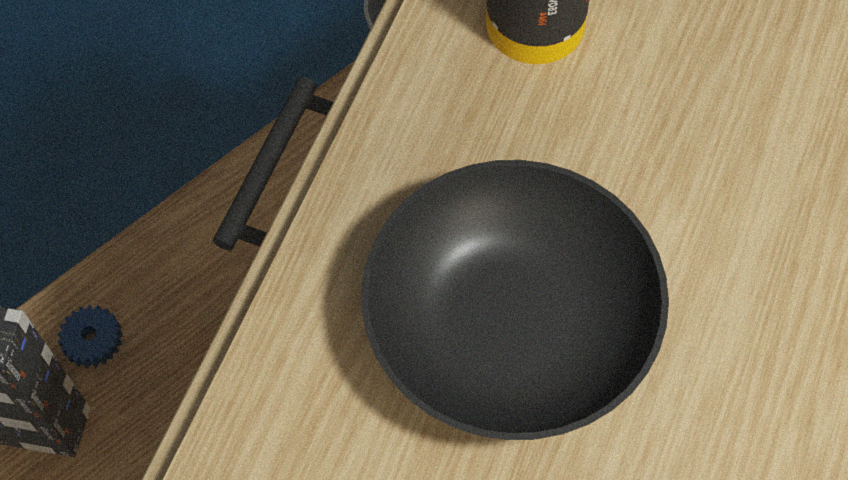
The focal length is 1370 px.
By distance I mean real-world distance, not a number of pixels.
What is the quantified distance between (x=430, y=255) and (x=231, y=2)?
4.706ft

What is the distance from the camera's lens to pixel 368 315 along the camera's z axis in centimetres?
57.0

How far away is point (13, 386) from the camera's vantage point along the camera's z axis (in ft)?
2.735

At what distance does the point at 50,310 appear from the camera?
1.009m

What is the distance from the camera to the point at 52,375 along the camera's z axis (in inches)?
34.93

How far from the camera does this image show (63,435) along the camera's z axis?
92.6 cm

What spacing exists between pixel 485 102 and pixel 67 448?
0.447 metres

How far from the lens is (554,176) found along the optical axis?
0.600 m

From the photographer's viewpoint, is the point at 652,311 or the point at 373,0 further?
the point at 373,0

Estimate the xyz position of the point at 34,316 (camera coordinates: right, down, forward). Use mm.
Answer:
(-285, 56, 1008)

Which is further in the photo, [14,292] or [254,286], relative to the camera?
[14,292]

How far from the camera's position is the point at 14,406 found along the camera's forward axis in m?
0.872

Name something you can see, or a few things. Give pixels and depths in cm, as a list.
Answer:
- bowl [514,299]: 60.3 cm

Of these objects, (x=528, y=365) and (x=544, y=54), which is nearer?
(x=528, y=365)

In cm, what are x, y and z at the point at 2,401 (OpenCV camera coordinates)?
(-26.6, 10.2, 86.7)

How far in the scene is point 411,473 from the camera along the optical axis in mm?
573

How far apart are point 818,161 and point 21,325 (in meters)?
0.470

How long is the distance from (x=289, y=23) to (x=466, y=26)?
4.302 ft
